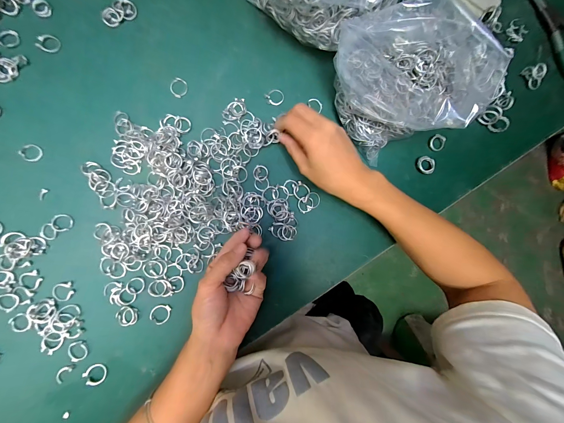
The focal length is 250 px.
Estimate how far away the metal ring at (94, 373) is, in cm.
29.5
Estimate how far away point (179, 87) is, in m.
0.32
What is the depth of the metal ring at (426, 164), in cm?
34.6
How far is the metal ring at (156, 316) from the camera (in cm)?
30.6
